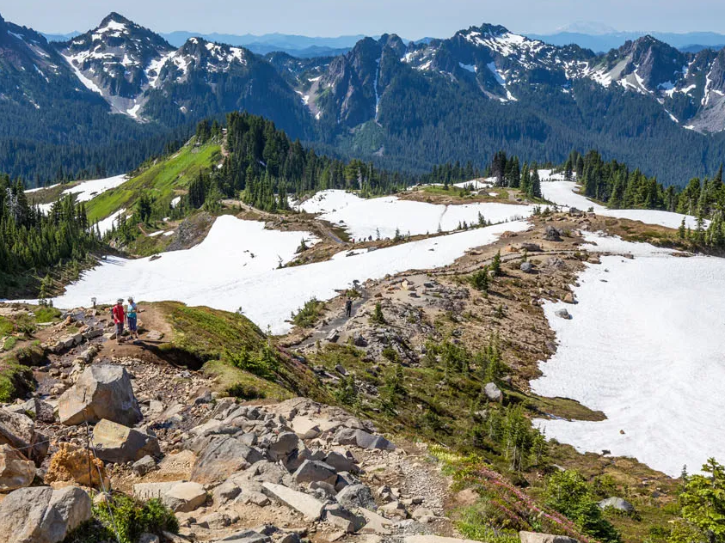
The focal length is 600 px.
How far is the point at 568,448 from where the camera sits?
4281cm

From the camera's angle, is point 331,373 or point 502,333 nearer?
point 331,373

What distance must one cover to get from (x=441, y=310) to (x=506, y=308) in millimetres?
9055

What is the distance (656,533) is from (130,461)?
25.1 m

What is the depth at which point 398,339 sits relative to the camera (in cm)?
5233

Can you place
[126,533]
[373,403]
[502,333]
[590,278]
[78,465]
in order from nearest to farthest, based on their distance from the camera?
1. [126,533]
2. [78,465]
3. [373,403]
4. [502,333]
5. [590,278]

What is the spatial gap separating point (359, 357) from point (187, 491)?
103ft

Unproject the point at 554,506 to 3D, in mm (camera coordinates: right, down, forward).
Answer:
(7049, 8702, 22730)

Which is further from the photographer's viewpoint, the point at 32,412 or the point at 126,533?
the point at 32,412

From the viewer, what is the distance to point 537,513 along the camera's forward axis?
725 inches

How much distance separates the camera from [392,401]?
126ft

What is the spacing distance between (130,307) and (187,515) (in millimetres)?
17689

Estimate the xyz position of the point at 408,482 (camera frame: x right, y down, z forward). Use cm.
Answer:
(145, 682, 1960)

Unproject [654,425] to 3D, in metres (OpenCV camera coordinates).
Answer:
(22.78, 12.11, 48.57)

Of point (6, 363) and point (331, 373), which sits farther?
point (331, 373)

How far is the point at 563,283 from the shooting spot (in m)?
77.3

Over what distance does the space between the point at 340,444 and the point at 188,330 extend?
1449cm

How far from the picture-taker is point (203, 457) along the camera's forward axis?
18.3 m

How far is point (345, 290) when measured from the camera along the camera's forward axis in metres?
69.6

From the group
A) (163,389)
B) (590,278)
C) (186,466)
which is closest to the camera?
(186,466)

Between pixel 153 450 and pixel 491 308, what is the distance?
50.6 metres

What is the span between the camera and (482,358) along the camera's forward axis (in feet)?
171

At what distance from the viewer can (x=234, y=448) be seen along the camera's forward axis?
18213 millimetres
